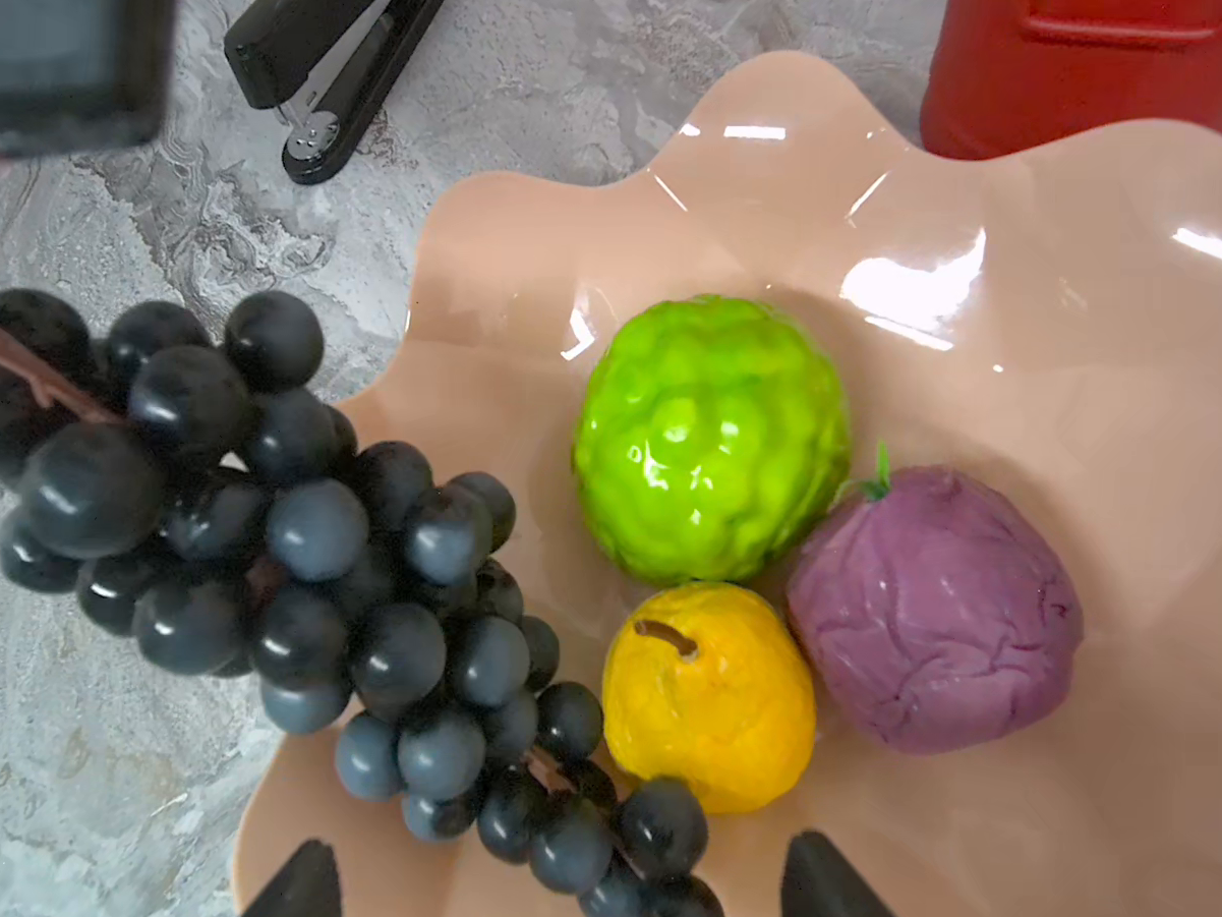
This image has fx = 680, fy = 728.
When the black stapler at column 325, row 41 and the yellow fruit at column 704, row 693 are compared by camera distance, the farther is the black stapler.
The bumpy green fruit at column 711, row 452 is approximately 6.2 centimetres in width.
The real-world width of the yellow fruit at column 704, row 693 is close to 4.5 centimetres.
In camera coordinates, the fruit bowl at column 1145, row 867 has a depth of 13.0 centimetres.
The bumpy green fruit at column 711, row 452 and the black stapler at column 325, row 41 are 28.2 centimetres apart.
